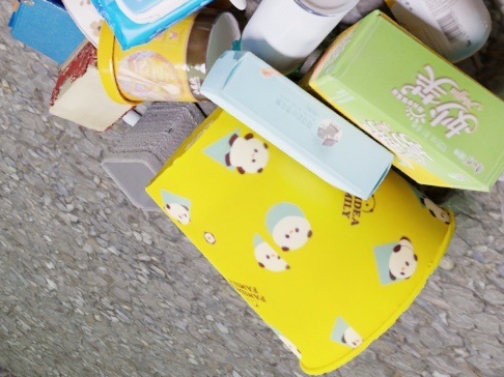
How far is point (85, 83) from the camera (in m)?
1.115
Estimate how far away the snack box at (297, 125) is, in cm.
86.9
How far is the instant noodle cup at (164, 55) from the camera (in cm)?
97.1
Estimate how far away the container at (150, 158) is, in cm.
117.1
